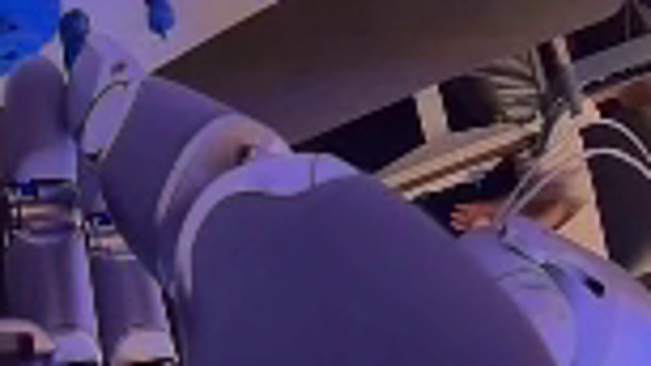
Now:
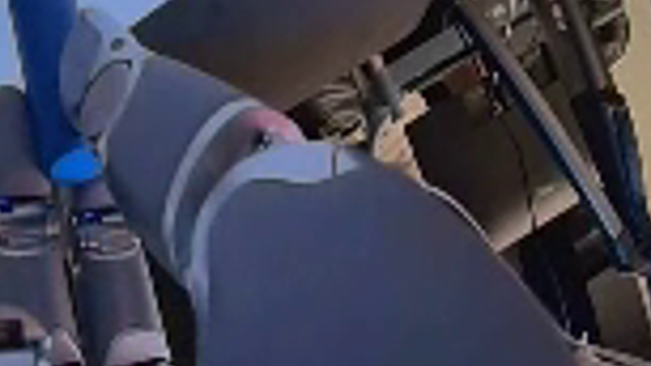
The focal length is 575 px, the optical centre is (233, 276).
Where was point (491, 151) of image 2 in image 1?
out of view
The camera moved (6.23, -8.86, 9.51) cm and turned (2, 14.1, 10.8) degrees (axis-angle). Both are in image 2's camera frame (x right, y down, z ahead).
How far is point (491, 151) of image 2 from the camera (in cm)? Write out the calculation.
Same point in image 1: out of view, so can't triangulate
Depth: about 139.9 cm
